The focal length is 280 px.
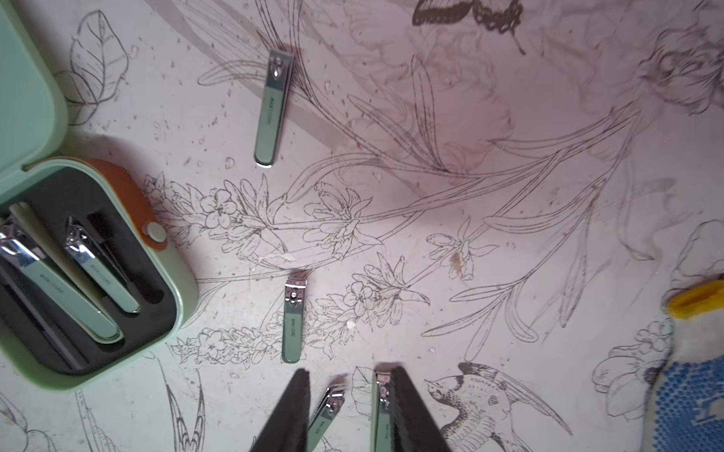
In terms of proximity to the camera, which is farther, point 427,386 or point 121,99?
point 427,386

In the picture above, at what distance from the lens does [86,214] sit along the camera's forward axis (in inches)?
5.72

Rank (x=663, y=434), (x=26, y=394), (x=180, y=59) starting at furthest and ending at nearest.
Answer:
(x=663, y=434) → (x=26, y=394) → (x=180, y=59)

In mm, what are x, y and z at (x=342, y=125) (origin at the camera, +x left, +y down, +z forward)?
(12, -54, 160)

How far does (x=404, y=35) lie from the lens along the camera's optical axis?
0.154 meters

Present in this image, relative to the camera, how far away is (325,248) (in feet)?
0.564

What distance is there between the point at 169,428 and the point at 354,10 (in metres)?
0.277

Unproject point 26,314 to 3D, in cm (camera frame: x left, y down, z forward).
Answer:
(19.8, 4.9, 15.2)

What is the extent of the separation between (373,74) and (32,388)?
28.8 centimetres

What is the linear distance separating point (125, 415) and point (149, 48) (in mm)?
219

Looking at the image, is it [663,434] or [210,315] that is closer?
[210,315]

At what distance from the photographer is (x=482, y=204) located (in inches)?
6.94

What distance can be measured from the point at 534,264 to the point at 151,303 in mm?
241

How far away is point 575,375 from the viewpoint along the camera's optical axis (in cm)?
20.7

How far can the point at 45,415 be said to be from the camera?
175mm

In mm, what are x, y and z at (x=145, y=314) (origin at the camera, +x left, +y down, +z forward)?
(130, 49, 158)

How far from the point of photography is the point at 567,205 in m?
0.182

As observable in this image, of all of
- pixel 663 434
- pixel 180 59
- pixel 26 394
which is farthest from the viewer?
pixel 663 434

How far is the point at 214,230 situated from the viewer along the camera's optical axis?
0.537 ft

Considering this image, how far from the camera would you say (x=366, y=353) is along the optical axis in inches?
7.41

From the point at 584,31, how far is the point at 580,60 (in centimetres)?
1.4

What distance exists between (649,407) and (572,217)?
15.7cm

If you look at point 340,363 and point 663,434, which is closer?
point 340,363
